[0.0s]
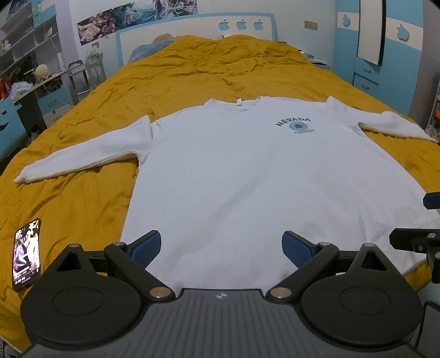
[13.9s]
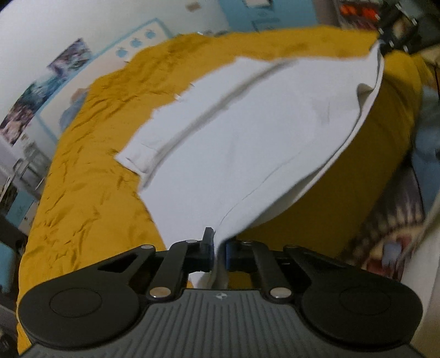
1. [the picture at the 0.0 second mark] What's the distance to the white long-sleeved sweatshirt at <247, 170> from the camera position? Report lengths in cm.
31.2 cm
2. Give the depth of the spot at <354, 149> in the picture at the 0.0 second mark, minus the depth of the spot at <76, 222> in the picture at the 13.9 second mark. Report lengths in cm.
-6.0 cm
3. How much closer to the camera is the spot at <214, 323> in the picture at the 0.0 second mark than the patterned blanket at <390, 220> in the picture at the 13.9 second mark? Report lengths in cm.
18.9 cm
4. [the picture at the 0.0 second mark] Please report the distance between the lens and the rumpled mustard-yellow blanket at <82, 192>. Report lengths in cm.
33.2 cm
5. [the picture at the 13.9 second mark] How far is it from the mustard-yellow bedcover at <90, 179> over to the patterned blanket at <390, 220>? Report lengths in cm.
73.0 cm
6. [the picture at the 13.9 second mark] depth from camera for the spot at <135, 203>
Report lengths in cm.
34.5 cm
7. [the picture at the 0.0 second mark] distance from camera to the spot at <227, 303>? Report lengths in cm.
5.6 cm
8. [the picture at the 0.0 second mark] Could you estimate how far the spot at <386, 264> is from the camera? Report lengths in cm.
6.4 cm
